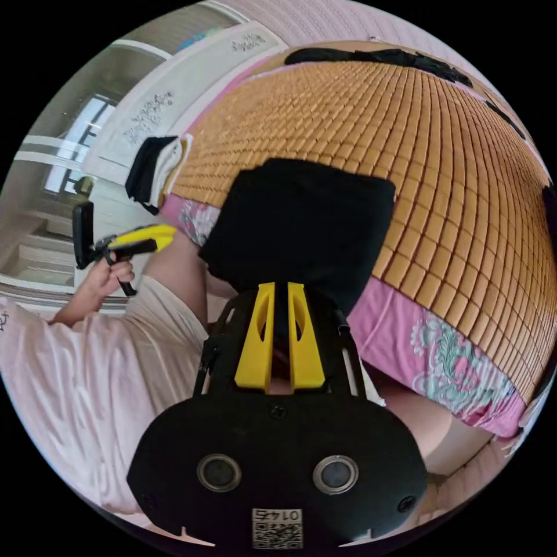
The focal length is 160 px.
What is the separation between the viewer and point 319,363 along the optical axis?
6.5 cm

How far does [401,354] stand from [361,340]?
6.0 centimetres

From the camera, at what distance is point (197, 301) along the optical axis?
0.392 meters

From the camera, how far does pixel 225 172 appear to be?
0.341 m

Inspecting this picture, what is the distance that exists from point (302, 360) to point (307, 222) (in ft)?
0.610

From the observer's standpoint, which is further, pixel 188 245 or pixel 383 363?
pixel 188 245

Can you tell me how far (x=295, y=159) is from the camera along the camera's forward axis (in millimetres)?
239

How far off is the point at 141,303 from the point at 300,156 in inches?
17.34

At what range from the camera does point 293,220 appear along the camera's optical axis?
21.8 centimetres

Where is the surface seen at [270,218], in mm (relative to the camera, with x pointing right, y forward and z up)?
(-14, 236, 102)

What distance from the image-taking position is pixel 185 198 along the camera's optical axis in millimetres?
434

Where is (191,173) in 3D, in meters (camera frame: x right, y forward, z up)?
(-0.313, 0.447, 0.397)

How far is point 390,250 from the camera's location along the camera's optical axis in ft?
0.579

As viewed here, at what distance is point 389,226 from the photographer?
17.8 centimetres

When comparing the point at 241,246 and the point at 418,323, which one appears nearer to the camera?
the point at 418,323

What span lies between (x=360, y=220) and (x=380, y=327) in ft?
0.441

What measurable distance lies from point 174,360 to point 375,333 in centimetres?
30.3

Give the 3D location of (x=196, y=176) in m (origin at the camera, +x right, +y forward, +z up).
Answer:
(-0.268, 0.419, 0.351)

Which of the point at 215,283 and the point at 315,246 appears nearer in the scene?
the point at 315,246

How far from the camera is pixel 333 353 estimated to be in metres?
0.069

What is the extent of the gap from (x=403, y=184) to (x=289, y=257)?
0.205m

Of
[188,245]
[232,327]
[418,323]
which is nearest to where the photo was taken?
[232,327]

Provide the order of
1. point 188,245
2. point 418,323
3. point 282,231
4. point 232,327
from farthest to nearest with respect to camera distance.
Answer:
point 188,245 > point 282,231 > point 418,323 > point 232,327
